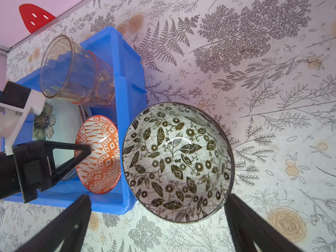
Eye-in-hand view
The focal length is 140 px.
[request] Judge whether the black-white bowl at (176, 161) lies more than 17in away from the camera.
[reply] no
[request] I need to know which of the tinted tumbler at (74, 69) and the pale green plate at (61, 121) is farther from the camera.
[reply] pale green plate
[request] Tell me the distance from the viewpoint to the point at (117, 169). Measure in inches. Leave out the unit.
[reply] 9.4
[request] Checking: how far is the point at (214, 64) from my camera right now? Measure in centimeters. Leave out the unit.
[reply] 24.0
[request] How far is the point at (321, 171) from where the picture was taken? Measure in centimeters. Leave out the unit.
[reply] 18.9
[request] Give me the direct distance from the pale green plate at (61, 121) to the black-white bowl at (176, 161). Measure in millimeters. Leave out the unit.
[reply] 310
